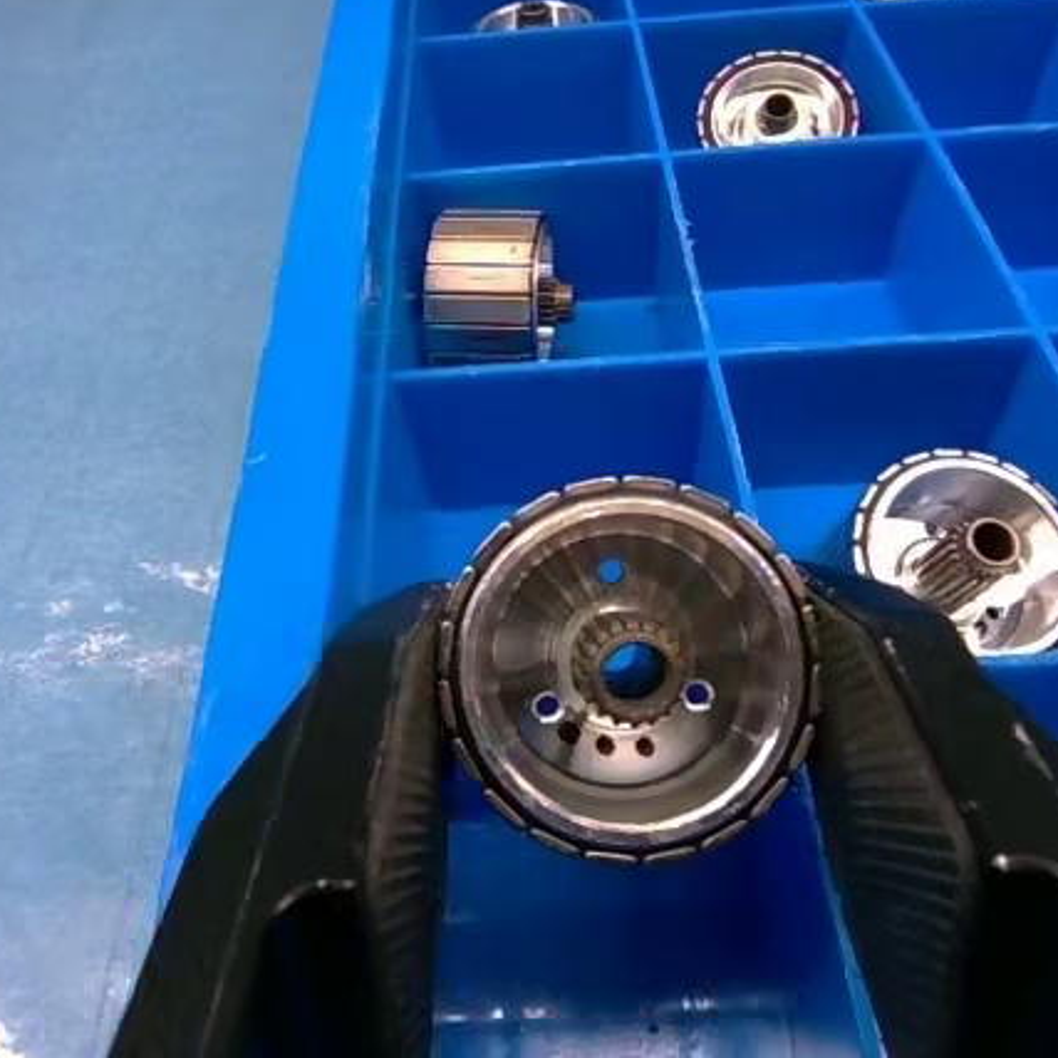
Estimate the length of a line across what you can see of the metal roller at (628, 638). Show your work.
Real size ≈ 3.8 cm
Endpoints: (628, 479), (628, 861)
Size in the image = 861 - 479 = 382 px
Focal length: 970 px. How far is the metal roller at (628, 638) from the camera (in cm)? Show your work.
Distance = focal length * real size / size in the image = 970 * 3.8 / 382 = 9.6 cm
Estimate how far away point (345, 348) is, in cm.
13.2
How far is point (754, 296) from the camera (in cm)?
21.1
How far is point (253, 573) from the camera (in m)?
0.108
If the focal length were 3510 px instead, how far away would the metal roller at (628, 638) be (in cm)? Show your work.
Distance = focal length * real size / size in the image = 3510 * 3.8 / 382 = 34.9 cm
